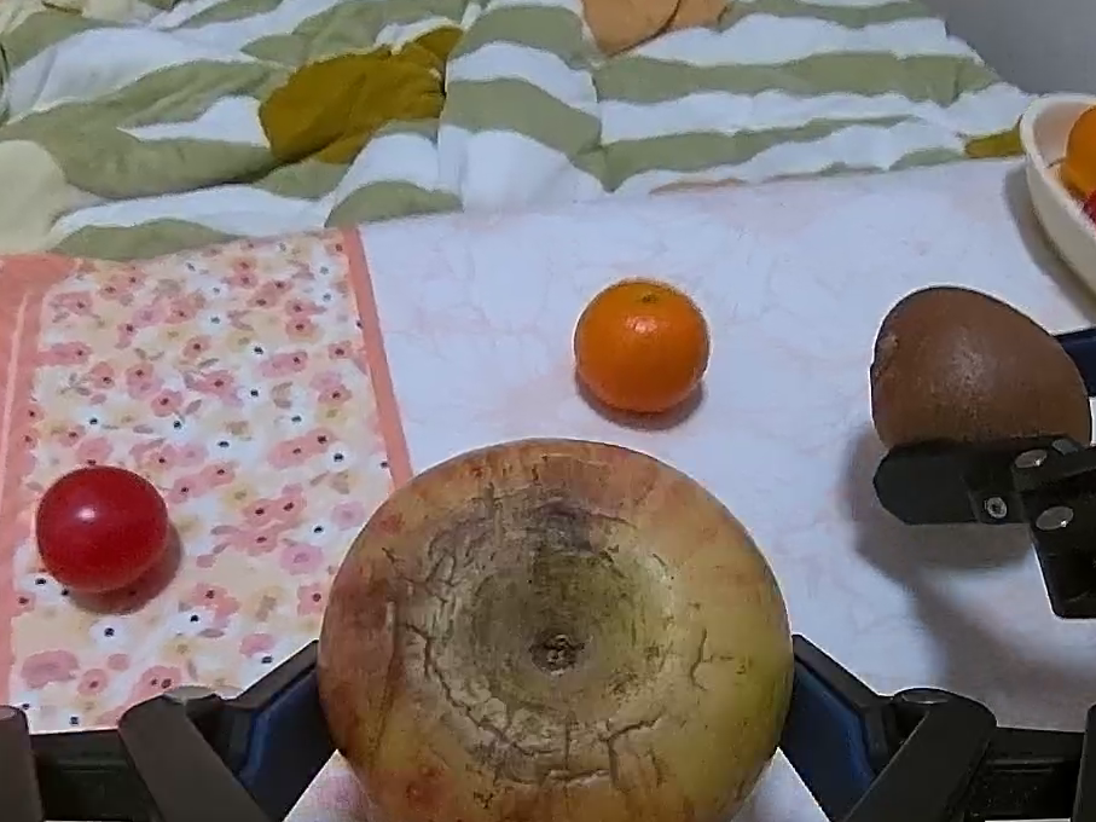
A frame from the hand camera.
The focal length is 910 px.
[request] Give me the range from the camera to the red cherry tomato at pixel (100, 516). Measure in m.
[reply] Around 0.188 m.
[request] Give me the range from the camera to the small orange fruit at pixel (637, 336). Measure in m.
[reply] Around 0.236 m.
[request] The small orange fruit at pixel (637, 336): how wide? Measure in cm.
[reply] Around 3.7 cm.
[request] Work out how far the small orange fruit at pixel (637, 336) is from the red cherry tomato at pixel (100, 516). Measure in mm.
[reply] Around 142 mm.
